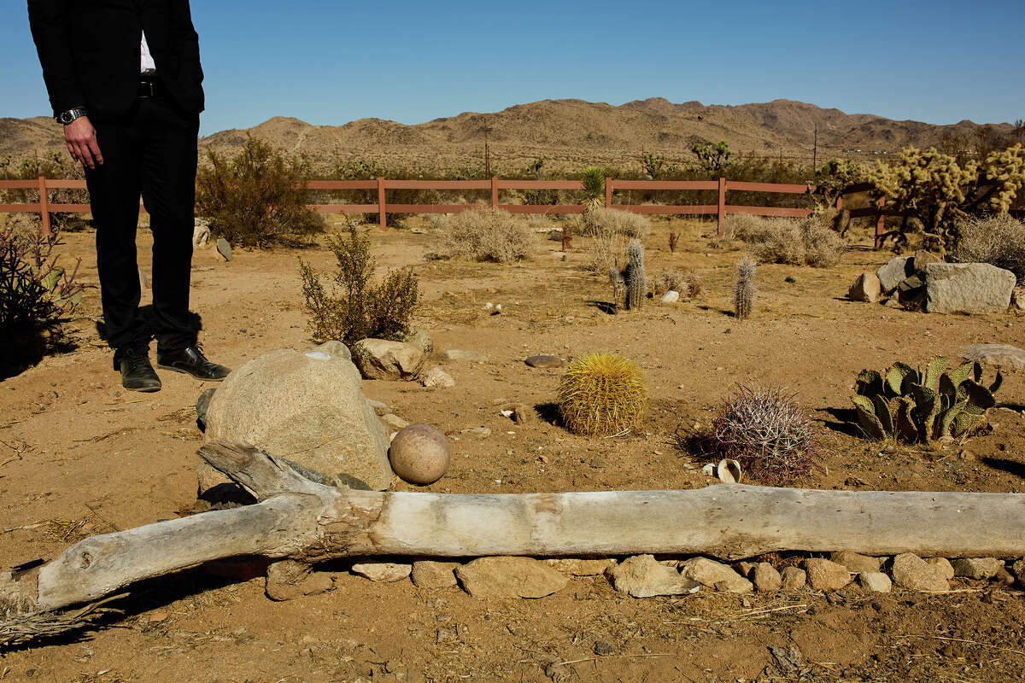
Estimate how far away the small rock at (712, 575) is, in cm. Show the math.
Edge pixels: (683, 562), (752, 591)
Physical span ~ 32.9 cm
Span in pixels = sqrt((752 - 683)**2 + (591 - 562)**2) = 75 px
Focal length ~ 730 px
Distance = focal length * physical span / span in pixels = 730 * 32.9 / 75 = 320.2 cm
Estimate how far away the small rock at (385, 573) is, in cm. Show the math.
Edge pixels: (351, 570), (411, 570)
Physical span ~ 26.5 cm
Span in pixels = 411 - 351 = 60 px
Distance = focal length * physical span / span in pixels = 730 * 26.5 / 60 = 322.4 cm
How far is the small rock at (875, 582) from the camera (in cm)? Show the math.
Edge pixels: (860, 582), (892, 582)
Physical span ~ 13.9 cm
Span in pixels = 892 - 860 = 32 px
Distance = focal length * physical span / span in pixels = 730 * 13.9 / 32 = 317.1 cm
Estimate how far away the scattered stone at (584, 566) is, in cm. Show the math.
Edge pixels: (542, 561), (616, 561)
Physical span ~ 33.8 cm
Span in pixels = 616 - 542 = 74 px
Distance = focal length * physical span / span in pixels = 730 * 33.8 / 74 = 333.4 cm
